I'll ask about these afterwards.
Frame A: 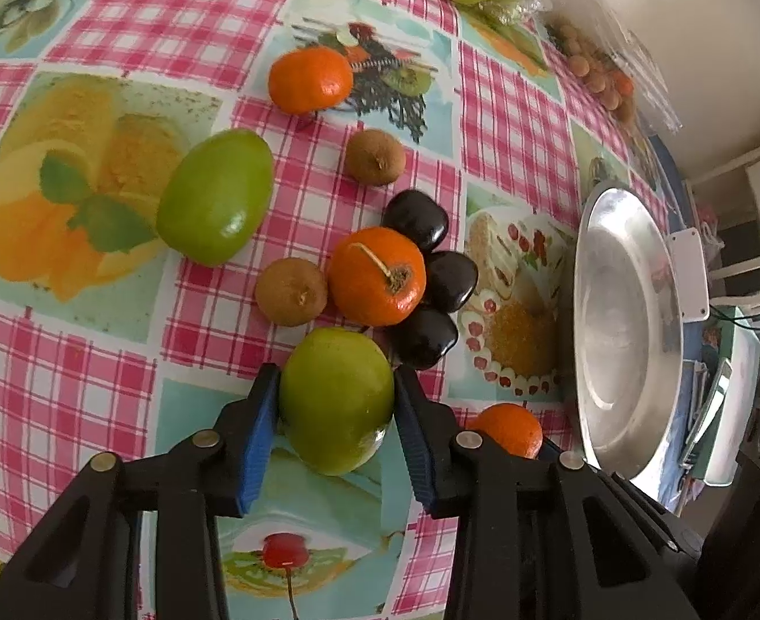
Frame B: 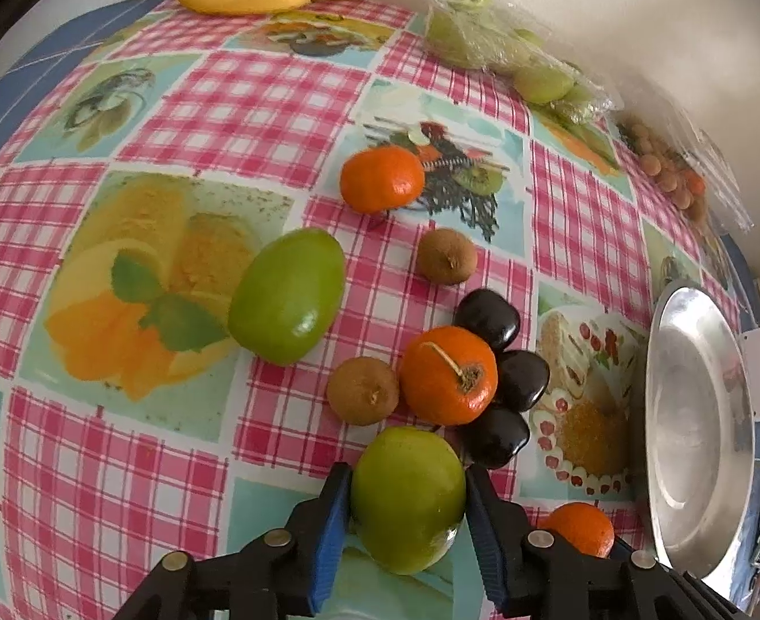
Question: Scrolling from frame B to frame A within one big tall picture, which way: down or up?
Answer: down

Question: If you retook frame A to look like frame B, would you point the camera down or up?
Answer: up

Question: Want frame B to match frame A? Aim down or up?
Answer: down

